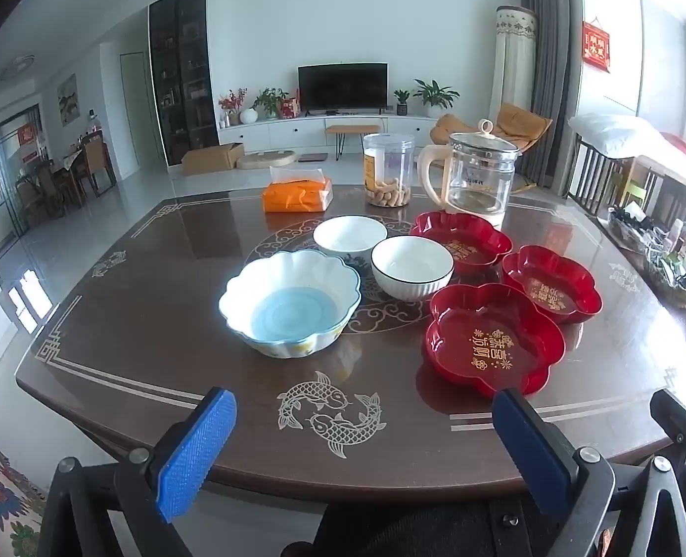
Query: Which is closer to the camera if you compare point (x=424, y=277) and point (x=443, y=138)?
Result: point (x=424, y=277)
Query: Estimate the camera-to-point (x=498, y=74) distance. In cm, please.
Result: 208.8
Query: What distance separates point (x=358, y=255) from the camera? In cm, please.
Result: 43.4
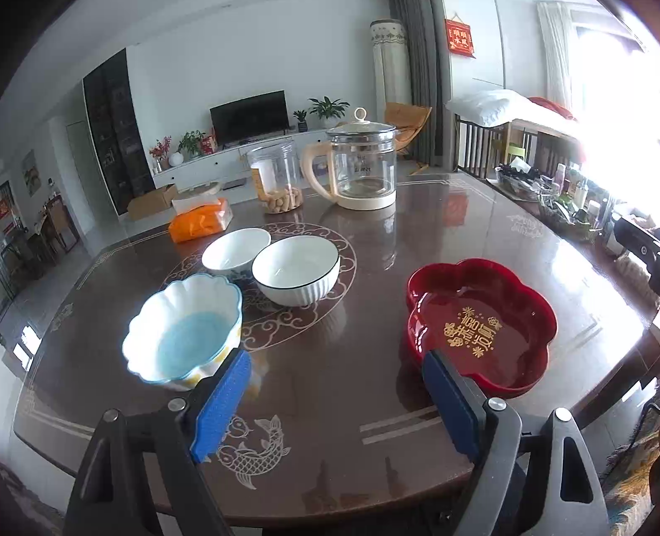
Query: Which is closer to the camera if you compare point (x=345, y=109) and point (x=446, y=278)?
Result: point (x=446, y=278)
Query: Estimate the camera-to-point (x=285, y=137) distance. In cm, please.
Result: 258.4
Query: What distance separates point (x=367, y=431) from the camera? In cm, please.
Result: 19.9
